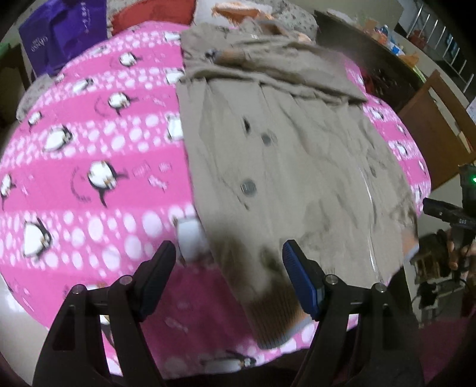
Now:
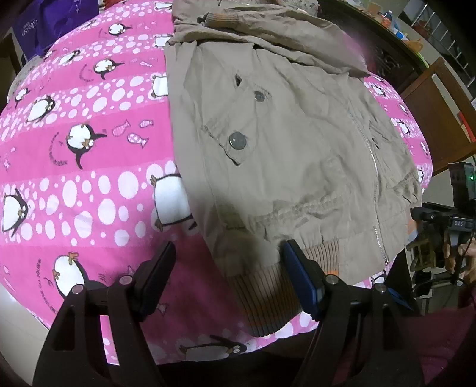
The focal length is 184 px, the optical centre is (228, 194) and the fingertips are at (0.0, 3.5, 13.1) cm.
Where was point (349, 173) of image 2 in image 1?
[345, 208]
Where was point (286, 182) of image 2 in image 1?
[290, 221]
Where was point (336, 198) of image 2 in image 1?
[333, 232]
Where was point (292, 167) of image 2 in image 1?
[295, 207]
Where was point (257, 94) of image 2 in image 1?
[264, 137]
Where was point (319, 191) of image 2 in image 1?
[319, 227]
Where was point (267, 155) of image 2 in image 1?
[274, 198]
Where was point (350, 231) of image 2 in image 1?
[345, 260]
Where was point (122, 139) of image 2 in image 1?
[144, 182]
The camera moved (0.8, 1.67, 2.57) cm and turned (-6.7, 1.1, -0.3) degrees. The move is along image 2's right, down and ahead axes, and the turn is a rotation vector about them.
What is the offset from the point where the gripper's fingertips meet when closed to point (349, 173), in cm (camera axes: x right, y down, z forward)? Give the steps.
Match in image 1: (345, 208)
Lens distortion: too large to triangulate
Estimated depth ≈ 15.6 cm
Right of the camera ≈ 12.3 cm
Down from the camera ≈ -2.1 cm
Offset = (right, down, depth) - fingertips = (12.3, -2.1, 15.6) - (0.0, 3.5, 13.1) = (12.3, -5.6, 2.5) cm
Is that point where the fingertips would close? no
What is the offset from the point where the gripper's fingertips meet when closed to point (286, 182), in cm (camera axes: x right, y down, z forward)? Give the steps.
Match in image 1: (290, 221)
Lens distortion: too large to triangulate
Estimated depth ≈ 14.7 cm
Right of the camera ≈ 4.8 cm
Down from the camera ≈ -1.0 cm
Offset = (right, down, depth) - fingertips = (4.8, -1.0, 14.7) - (0.0, 3.5, 13.1) = (4.8, -4.5, 1.6) cm
Is that point where the fingertips would close? no
